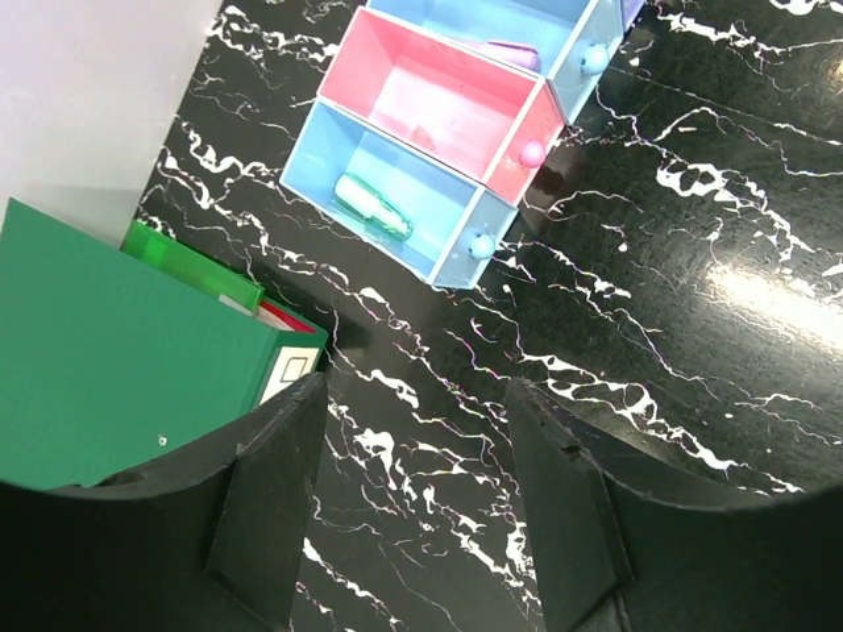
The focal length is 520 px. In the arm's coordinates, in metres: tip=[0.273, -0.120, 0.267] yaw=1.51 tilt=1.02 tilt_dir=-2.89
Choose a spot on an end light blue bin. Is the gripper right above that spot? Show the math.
End light blue bin: at (574, 36)
Where the gripper would land: (570, 373)
Gap right in the picture ≈ 0.018 m
Gap up in the picture ≈ 0.209 m
Picture right, in the arm's axes = (cos(yaw), sin(yaw)) = (cos(1.51), sin(1.51)) = (0.061, 0.998)
Picture up, in the arm's axes = (-sin(yaw), cos(yaw)) = (-0.998, 0.061)
Move = gap right × picture right + gap up × picture up = 0.018 × (0.061, 0.998) + 0.209 × (-0.998, 0.061) = (-0.207, 0.031) m
New position = tip + move = (0.273, -0.120) + (-0.207, 0.031) = (0.066, -0.089) m
Length of the move = √((-0.207)² + 0.031²) = 0.209 m
Lined up (within 0.02 m)? 0.209 ≥ 0.02, so no
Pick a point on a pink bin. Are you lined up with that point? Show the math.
Pink bin: at (481, 115)
Where the gripper would land: (570, 373)
Gap right in the picture ≈ -0.066 m
Gap up in the picture ≈ 0.205 m
Picture right, in the arm's axes = (cos(yaw), sin(yaw)) = (cos(1.51), sin(1.51)) = (0.061, 0.998)
Picture up, in the arm's axes = (-sin(yaw), cos(yaw)) = (-0.998, 0.061)
Move = gap right × picture right + gap up × picture up = -0.066 × (0.061, 0.998) + 0.205 × (-0.998, 0.061) = (-0.209, -0.053) m
New position = tip + move = (0.273, -0.120) + (-0.209, -0.053) = (0.064, -0.173) m
Length of the move = √((-0.209)² + (-0.053)²) = 0.216 m
Lined up (within 0.02 m)? 0.216 ≥ 0.02, so no
